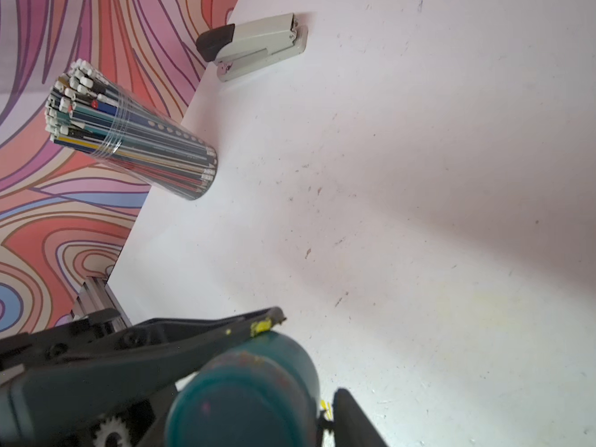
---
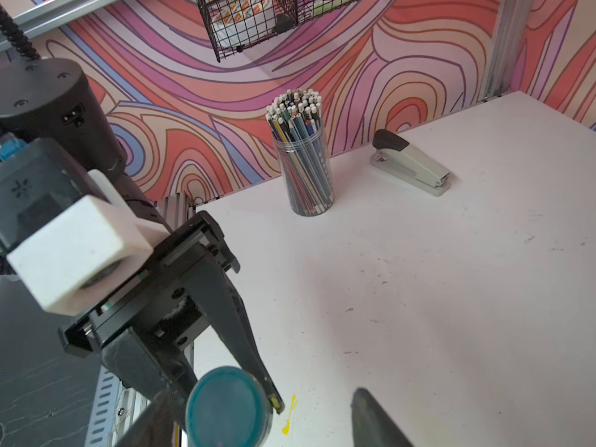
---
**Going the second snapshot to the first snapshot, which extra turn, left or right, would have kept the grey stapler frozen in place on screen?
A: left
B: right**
A: left

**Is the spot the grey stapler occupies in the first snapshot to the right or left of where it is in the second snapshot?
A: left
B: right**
A: left

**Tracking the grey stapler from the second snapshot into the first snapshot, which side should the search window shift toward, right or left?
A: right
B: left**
B: left

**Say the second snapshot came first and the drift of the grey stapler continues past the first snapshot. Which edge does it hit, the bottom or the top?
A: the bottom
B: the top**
B: the top

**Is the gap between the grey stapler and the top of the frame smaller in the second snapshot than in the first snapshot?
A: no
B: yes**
A: no

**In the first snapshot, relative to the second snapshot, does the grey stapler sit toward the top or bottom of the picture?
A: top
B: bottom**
A: top

